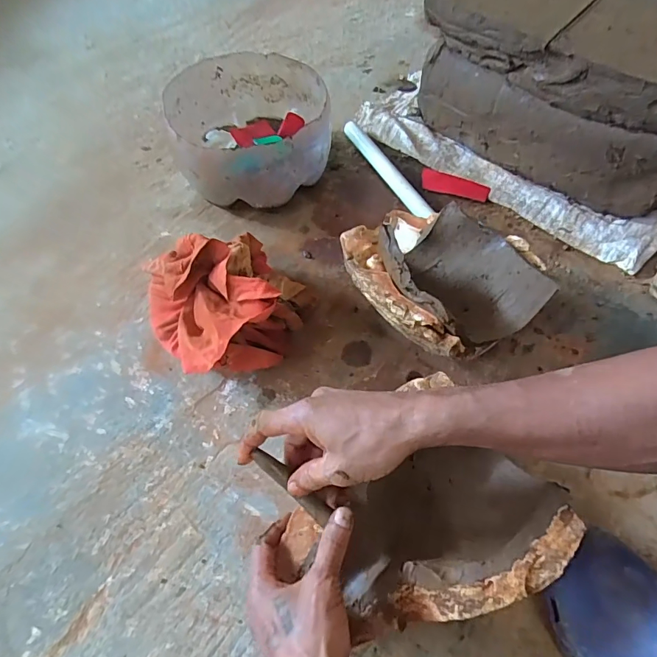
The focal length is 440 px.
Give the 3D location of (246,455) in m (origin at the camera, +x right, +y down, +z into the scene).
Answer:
(-0.071, 0.110, 0.379)

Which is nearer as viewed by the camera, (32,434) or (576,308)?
(32,434)

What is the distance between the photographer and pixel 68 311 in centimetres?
59.1

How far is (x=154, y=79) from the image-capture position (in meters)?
0.883

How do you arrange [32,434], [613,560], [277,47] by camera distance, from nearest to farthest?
[613,560] < [32,434] < [277,47]

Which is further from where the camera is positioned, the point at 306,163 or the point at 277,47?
the point at 277,47

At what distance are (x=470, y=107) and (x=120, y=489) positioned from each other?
713 millimetres

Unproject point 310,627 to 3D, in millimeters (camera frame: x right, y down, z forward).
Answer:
(-12, 207, 304)

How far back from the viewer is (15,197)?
70.8 centimetres

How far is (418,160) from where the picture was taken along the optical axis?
74.1 cm

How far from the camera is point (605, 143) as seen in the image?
570mm

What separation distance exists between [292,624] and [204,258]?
1.099 feet

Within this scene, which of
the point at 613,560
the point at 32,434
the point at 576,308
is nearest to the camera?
the point at 613,560

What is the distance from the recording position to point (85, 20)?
0.996 metres

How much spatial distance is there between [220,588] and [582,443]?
35.2cm

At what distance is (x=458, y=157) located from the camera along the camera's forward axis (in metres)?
0.729

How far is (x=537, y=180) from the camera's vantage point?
687 millimetres

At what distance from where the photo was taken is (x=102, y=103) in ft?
2.723

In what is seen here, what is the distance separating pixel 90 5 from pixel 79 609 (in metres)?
1.254

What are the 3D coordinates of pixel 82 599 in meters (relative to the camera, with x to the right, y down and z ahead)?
(-0.237, 0.261, 0.424)

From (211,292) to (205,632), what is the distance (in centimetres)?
32.6

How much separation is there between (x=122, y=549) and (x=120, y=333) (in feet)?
0.849

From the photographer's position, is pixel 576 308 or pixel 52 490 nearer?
pixel 52 490
